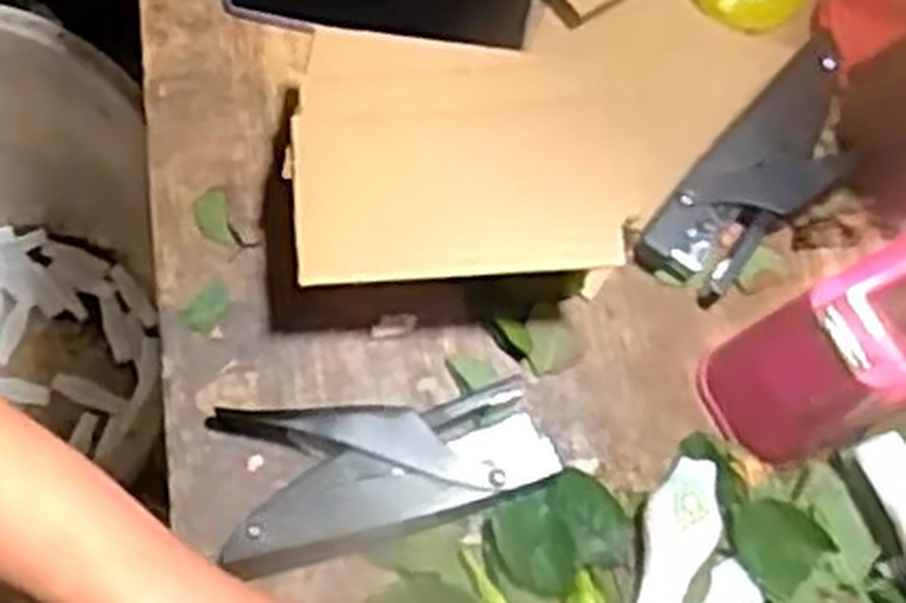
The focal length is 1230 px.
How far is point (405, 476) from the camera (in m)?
0.543
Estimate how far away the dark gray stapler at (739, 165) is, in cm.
60.5
